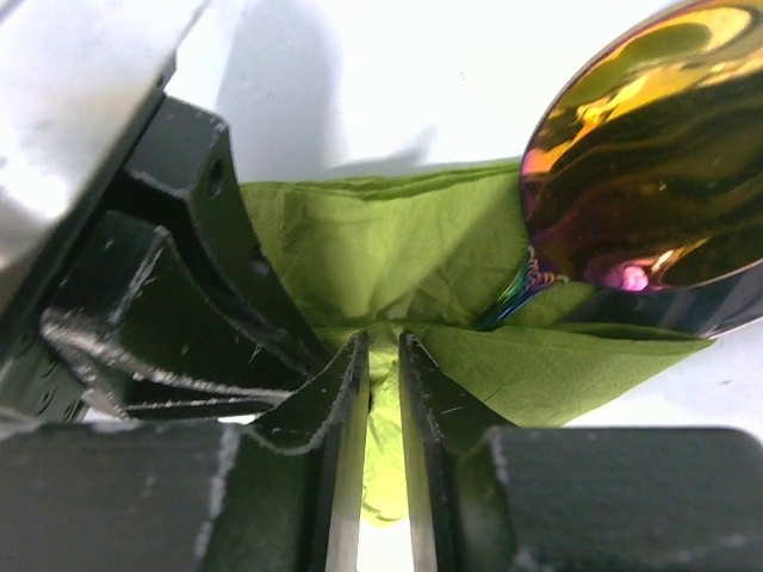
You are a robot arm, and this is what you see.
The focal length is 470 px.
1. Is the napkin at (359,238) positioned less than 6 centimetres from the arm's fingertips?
Yep
